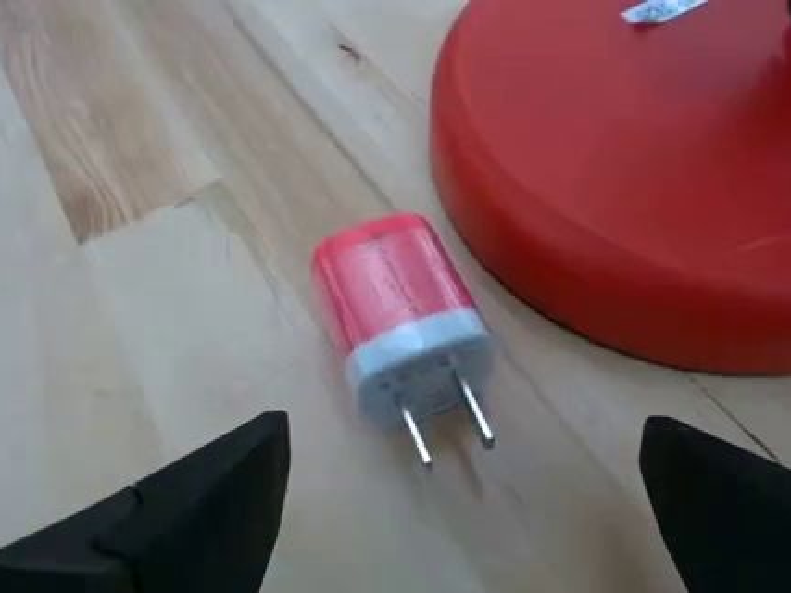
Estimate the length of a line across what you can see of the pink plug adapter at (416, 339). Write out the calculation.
Real span ≈ 2.7 cm
Endpoints: (346, 366), (480, 316)
Span in pixels = √((480 − 346)² + (366 − 316)²) = 143 px
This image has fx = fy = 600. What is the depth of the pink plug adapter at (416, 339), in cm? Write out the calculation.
Distance = focal length × real span / span in pixels = 600 × 2.7 / 143 = 11.3 cm
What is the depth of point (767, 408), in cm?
13.5
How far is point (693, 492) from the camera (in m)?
0.090
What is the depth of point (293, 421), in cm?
13.8
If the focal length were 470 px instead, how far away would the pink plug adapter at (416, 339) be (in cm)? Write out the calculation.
Distance = focal length × real span / span in pixels = 470 × 2.7 / 143 = 8.9 cm
